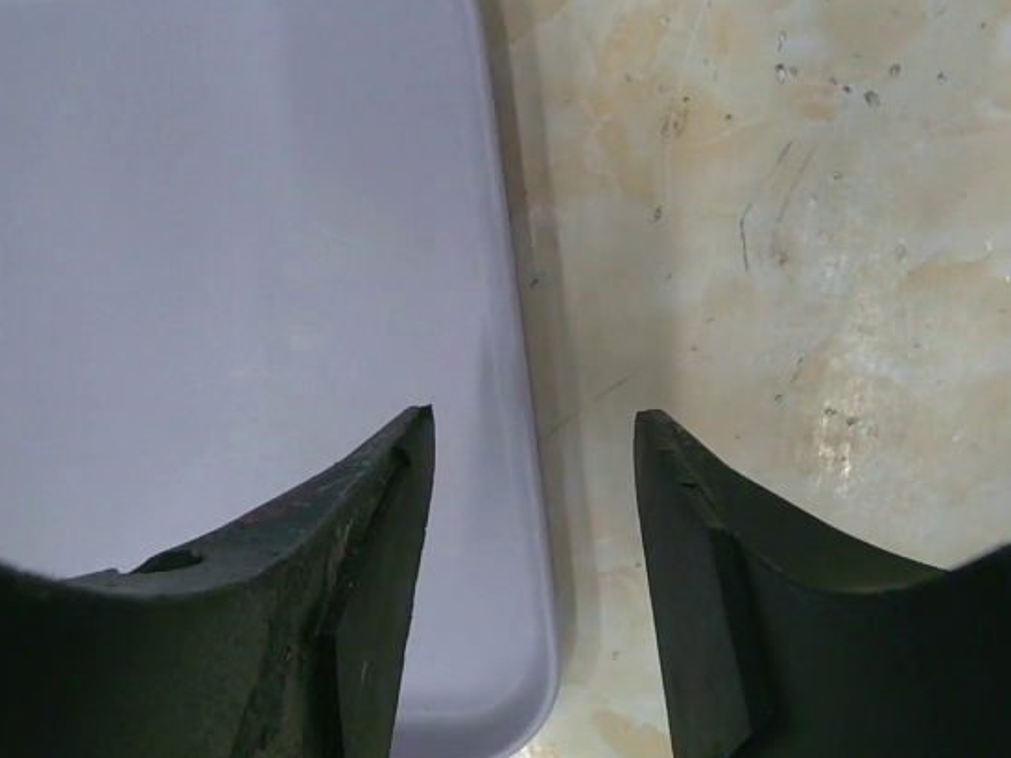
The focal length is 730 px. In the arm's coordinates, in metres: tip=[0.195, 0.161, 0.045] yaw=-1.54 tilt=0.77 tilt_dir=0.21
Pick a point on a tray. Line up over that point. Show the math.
Tray: at (224, 246)
Going straight down, the gripper lands at: (559, 391)
Gap right in the picture ≈ -0.089 m
Gap up in the picture ≈ 0.036 m
Picture right, in the arm's axes = (cos(yaw), sin(yaw)) = (cos(-1.54), sin(-1.54)) = (0.031, -1.000)
Picture up, in the arm's axes = (-sin(yaw), cos(yaw)) = (1.000, 0.031)
Move = gap right * picture right + gap up * picture up = -0.089 * (0.031, -1.000) + 0.036 * (1.000, 0.031) = (0.033, 0.090) m
Goal = tip + move = (0.195, 0.161) + (0.033, 0.090) = (0.228, 0.251) m
Length of the move = sqrt(0.033^2 + 0.090^2) = 0.096 m
Already lined up (within 0.02 m)? 0.096 >= 0.02, so no
